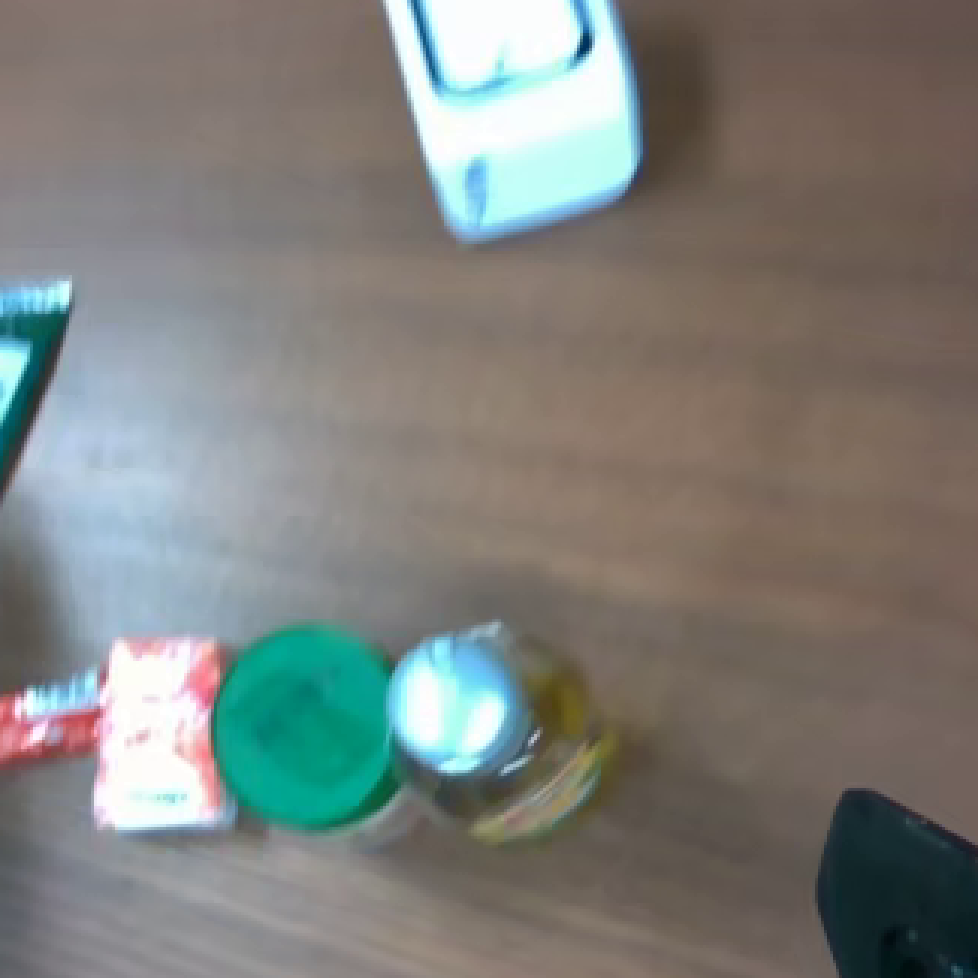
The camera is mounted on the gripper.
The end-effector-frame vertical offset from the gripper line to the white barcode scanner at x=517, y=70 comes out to 56 millimeters up.
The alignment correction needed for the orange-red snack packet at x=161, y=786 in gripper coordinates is 75 millimeters left and 199 millimeters down.
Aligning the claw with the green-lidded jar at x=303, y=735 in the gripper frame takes 16 millimeters left and 136 millimeters down.
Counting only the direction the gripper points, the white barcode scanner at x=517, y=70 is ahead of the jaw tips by 387 millimeters.
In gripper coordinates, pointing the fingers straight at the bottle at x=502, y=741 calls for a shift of 34 millimeters right and 77 millimeters down.
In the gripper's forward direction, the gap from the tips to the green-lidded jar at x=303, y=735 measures 182 millimeters.
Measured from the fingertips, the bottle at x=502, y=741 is 136 millimeters away.
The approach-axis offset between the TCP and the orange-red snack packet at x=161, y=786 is 227 millimeters.
